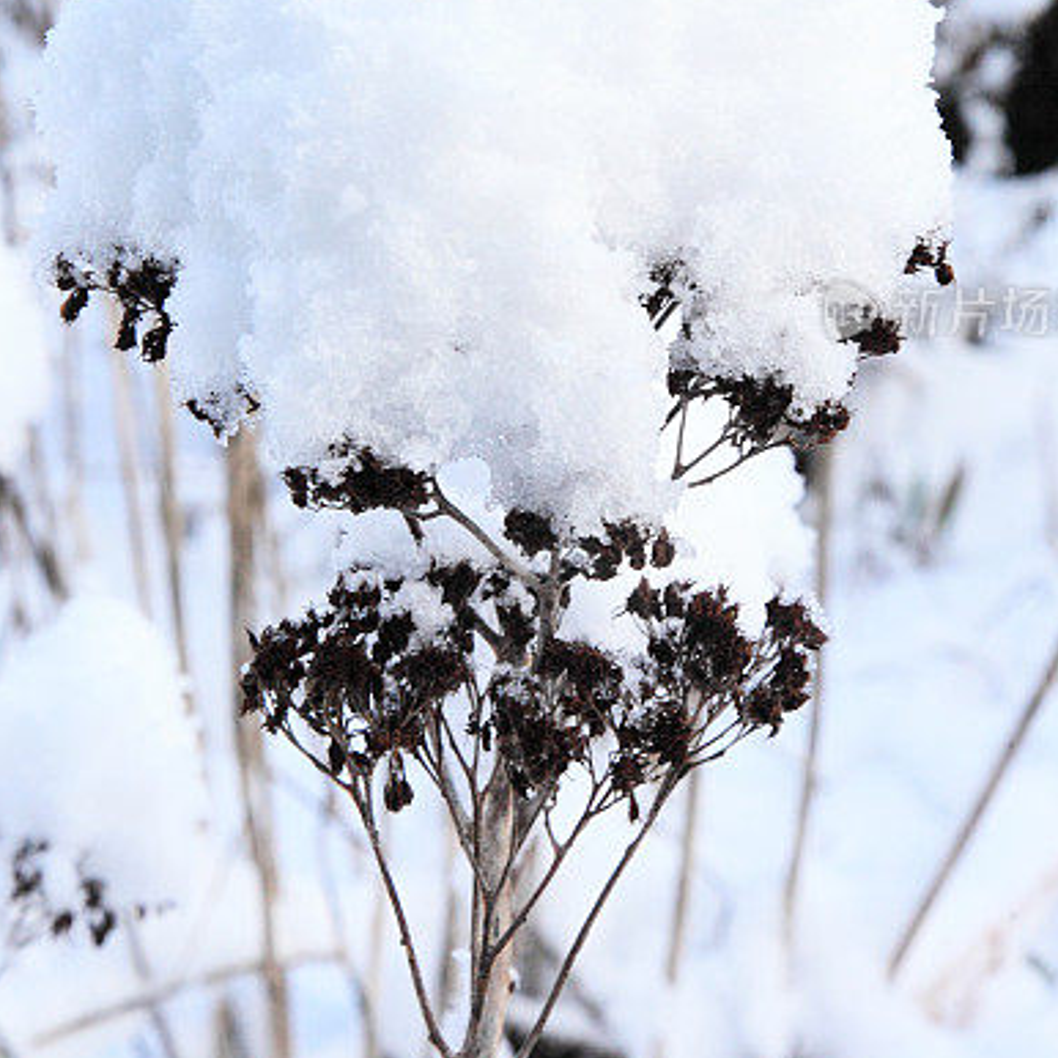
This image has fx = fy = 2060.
Query: How far is it from the spot at pixel <111, 741> over to the snow cap on plant at pixel <508, 116>?
A: 150.5 centimeters
B: 36.8 centimeters
C: 18.2 centimeters
D: 74.4 centimeters
Result: C
Query: Could you check which is nearer to the camera, the spot at pixel <566, 91> or the spot at pixel <711, 1056>?
A: the spot at pixel <566, 91>
B: the spot at pixel <711, 1056>
Result: A
Query: Which of the spot at pixel <111, 741> or the snow cap on plant at pixel <508, 116> is the shorter distance from the camera?
A: the snow cap on plant at pixel <508, 116>
B: the spot at pixel <111, 741>
Result: A
Query: For the log: distance between the spot at pixel <566, 91> and the spot at pixel <280, 56>?
A: 7.4 centimeters
B: 3.5 centimeters
Result: B
Query: The spot at pixel <280, 56> is how far from the camera?
A: 13.9 centimeters
B: 24.8 centimeters
Result: B
